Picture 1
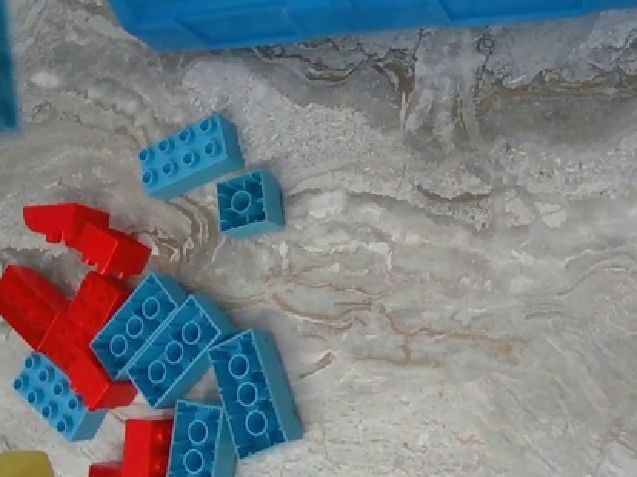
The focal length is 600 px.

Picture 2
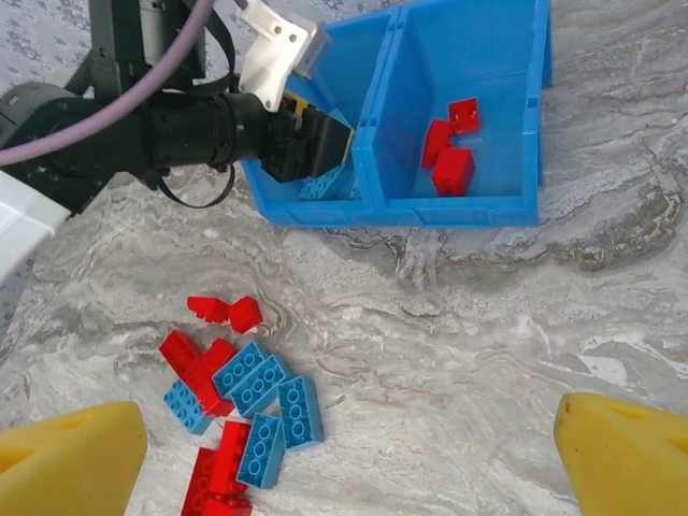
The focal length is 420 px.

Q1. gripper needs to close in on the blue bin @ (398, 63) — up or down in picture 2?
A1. Up.

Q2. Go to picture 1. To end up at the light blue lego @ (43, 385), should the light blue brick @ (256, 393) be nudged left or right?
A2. Left.

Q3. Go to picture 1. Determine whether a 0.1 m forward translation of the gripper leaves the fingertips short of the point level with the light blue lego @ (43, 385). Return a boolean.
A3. True

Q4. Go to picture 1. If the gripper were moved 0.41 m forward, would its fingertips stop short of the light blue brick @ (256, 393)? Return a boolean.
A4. False

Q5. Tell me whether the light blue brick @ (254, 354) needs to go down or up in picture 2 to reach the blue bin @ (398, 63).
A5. Up.

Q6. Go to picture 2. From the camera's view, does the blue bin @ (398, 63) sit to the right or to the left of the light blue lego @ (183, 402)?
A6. Right.

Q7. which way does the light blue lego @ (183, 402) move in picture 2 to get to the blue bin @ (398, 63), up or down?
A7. Up.

